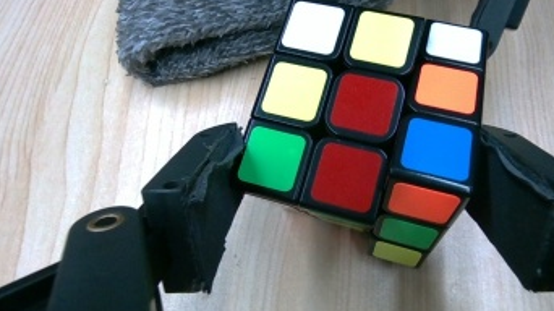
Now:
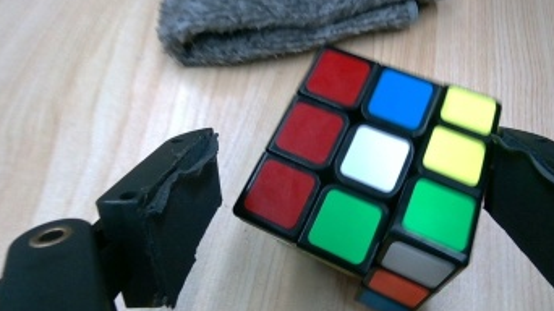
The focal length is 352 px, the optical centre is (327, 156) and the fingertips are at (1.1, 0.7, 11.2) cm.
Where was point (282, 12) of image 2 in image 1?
[244, 14]
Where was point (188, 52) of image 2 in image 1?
[154, 71]
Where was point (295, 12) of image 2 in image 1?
[258, 12]
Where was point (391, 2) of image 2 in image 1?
out of view
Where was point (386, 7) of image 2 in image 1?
out of view
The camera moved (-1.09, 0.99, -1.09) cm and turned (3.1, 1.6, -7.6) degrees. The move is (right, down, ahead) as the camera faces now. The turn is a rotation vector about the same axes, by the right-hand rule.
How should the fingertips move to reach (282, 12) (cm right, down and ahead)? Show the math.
Same point in image 1: (244, 14)
Lens distortion: small
With the camera's turn undone = (244, 14) rotated by (-3.1, -1.6, 7.6) degrees = (253, 25)
Shift in x = 253 − 282 = -29 px
Pixels from centre = 253 − 327 = -74 px
Depth = (focal length × move right − pixels from centre × move ahead) ÷ shift = (352 × (-1.09) − (-74) × (-1.09)) ÷ (-29) = (-383.68 − 80.66) ÷ (-29) = -464.34 ÷ (-29) = 16.0 cm
Right of the camera = (x − centre x) × depth ÷ focal length = (282 − 327) × 16.0 ÷ 352 = -2.0 cm
Down from the camera = (y − centre y) × depth ÷ focal length = (12 − 156) × 16.0 ÷ 352 = -6.5 cm
Offset = (right, down, depth) − fingertips = (-2.0, -6.5, 16.0) − (1.1, 0.7, 11.2) = (-3.1, -7.2, 4.8) cm
Is that point where the fingertips would close? no
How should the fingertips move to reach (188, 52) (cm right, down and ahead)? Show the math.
Same point in image 1: (154, 71)
Lens distortion: small
With the camera's turn undone = (154, 71) rotated by (-3.1, -1.6, 7.6) degrees = (156, 67)
Shift in x = 156 − 188 = -32 px
Pixels from centre = 156 − 327 = -171 px
Depth = (focal length × move right − pixels from centre × move ahead) ÷ shift = (352 × (-1.09) − (-171) × (-1.09)) ÷ (-32) = (-383.68 − 186.39) ÷ (-32) = -570.07 ÷ (-32) = 17.8 cm
Right of the camera = (x − centre x) × depth ÷ focal length = (188 − 327) × 17.8 ÷ 352 = -7.0 cm
Down from the camera = (y − centre y) × depth ÷ focal length = (52 − 156) × 17.8 ÷ 352 = -5.3 cm
Offset = (right, down, depth) − fingertips = (-7.0, -5.3, 17.8) − (1.1, 0.7, 11.2) = (-8.1, -6.0, 6.6) cm
Is that point where the fingertips would close? no
